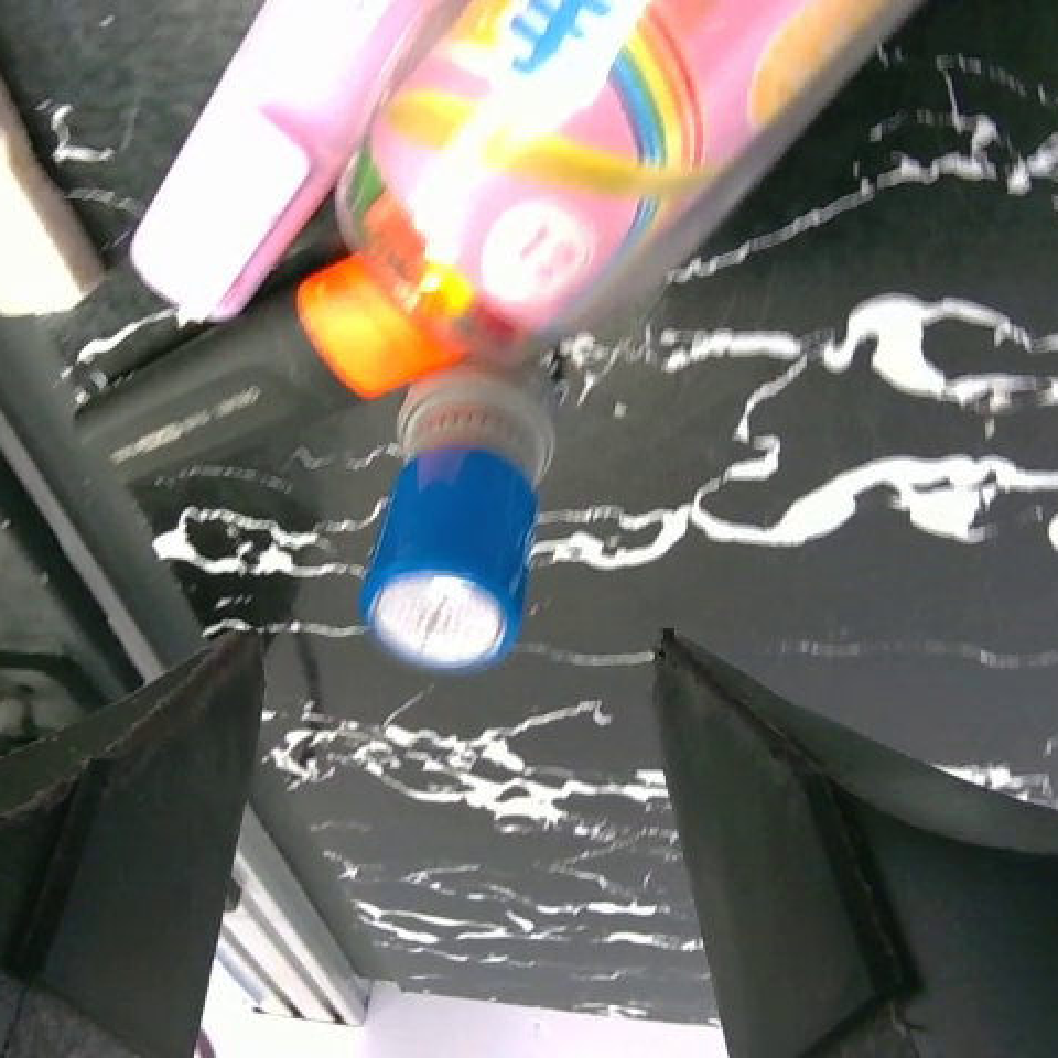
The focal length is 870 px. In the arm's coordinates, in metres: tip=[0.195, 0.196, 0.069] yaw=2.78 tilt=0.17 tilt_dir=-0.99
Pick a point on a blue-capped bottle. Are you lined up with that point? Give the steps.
Blue-capped bottle: at (448, 552)
Going straight down, the gripper lands at: (450, 650)
Error right in the image ≈ 0.000 m
Error up in the image ≈ 0.020 m
Image right, in the arm's axes = (cos(yaw), sin(yaw)) = (cos(2.78), sin(2.78)) = (-0.935, 0.354)
Image up, in the arm's axes = (-sin(yaw), cos(yaw)) = (-0.354, -0.935)
Move = error right · image right + error up · image up = 0.000 · (-0.935, 0.354) + 0.020 · (-0.354, -0.935) = (-0.007, -0.019) m
Goal = tip + move = (0.195, 0.196) + (-0.007, -0.019) = (0.188, 0.177) m
Length of the move = √((-0.007)² + (-0.019)²) = 0.02025 m
Lined up (within 0.02 m)? 0.02025 ≥ 0.02, so no
